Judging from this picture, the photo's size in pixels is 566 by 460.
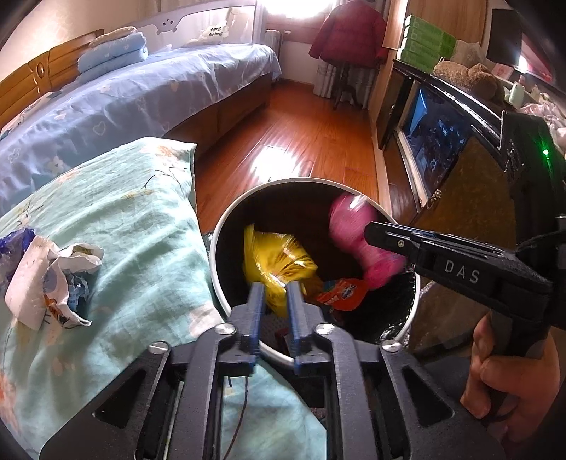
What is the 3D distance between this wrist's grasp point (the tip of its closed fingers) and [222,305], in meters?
0.041

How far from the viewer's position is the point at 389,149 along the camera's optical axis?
0.870m

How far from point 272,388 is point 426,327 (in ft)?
1.302

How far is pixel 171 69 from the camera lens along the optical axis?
53.1cm

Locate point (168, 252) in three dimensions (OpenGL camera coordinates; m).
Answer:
(-0.078, -0.015, -0.153)

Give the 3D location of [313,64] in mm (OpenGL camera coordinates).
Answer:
(431, 1774, -1776)

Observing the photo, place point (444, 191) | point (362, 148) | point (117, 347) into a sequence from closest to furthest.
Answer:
point (117, 347), point (444, 191), point (362, 148)

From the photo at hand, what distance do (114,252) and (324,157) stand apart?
1.153 meters

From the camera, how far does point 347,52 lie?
1291 millimetres

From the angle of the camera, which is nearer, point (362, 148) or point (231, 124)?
point (231, 124)

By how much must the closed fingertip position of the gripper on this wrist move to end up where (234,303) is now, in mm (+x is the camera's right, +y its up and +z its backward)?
(-30, -21, -33)

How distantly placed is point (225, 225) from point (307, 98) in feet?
6.795

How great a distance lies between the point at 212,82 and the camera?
0.723 metres

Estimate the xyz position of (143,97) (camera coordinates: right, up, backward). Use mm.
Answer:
(-368, 387, -453)

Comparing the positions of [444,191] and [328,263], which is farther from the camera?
[444,191]

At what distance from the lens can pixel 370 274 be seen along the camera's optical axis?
0.544 ft

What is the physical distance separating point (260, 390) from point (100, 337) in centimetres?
11.5

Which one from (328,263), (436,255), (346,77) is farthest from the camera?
(346,77)

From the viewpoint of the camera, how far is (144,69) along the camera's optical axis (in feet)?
1.538

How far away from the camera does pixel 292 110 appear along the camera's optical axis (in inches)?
60.07

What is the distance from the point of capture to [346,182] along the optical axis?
101.1cm

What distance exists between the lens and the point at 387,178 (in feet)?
2.727

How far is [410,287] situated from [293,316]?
0.155m

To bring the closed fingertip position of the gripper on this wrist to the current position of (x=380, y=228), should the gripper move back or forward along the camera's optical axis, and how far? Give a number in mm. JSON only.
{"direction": "forward", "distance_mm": 21}

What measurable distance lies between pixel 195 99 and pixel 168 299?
2.637ft

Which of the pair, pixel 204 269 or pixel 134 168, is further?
pixel 134 168

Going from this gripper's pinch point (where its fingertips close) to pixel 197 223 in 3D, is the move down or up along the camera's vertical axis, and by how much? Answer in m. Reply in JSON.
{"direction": "up", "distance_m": 0.044}
